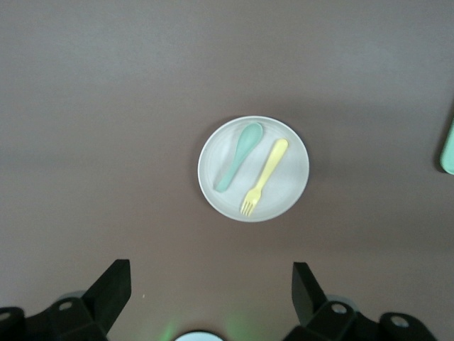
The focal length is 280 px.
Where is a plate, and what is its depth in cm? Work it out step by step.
Location: (213, 175)
Endpoints: (198, 169), (308, 169)
Apparent size = 308 − 198 = 110 px
True size ≈ 20.2 cm
Distance = focal length × true size ÷ apparent size = 280 × 20.2 ÷ 110 = 51.4 cm
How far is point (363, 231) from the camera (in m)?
0.572
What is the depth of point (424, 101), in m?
0.489
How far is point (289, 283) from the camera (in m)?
0.608
